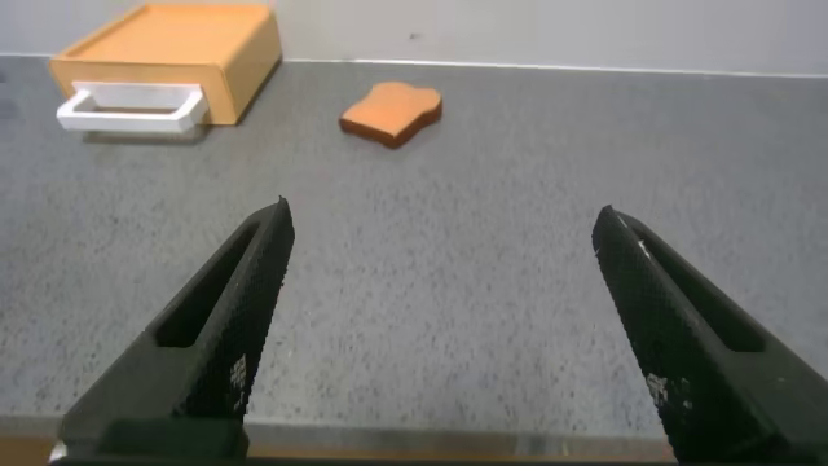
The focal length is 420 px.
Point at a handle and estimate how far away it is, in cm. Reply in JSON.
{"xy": [179, 97], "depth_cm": 48.2}
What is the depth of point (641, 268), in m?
0.098
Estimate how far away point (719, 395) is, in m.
0.071
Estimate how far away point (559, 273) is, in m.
0.346
